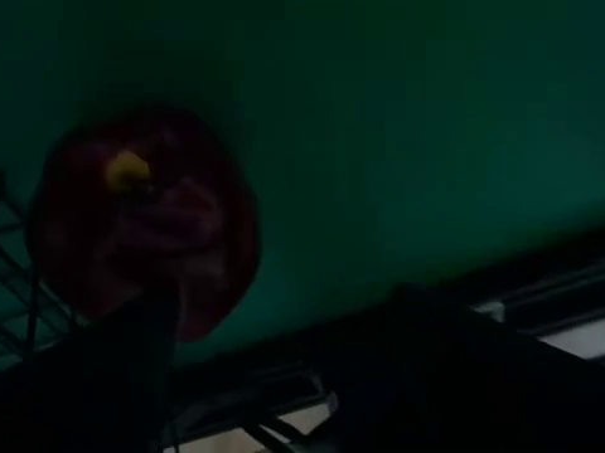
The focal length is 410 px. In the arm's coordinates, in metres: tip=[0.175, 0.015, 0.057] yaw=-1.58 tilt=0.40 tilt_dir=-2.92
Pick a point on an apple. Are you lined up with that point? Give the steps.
Apple: pixel (144, 233)
Where the gripper would land: (258, 159)
Error right in the image ≈ -0.037 m
Error up in the image ≈ 0.011 m (measured in the arm's xy plane; from this camera angle, the point appears below the landing spot)
Image right, in the arm's axes = (cos(yaw), sin(yaw)) = (cos(-1.58), sin(-1.58)) = (-0.009, -1.000)
Image up, in the arm's axes = (-sin(yaw), cos(yaw)) = (1.000, -0.009)
Move = error right × image right + error up × image up = -0.037 × (-0.009, -1.000) + 0.011 × (1.000, -0.009) = (0.011, 0.037) m
New position = tip + move = (0.175, 0.015) + (0.011, 0.037) = (0.186, 0.052) m
Distance to move = √(0.011² + 0.037²) = 0.039 m
Lined up (within 0.02 m)? 0.039 ≥ 0.02, so no
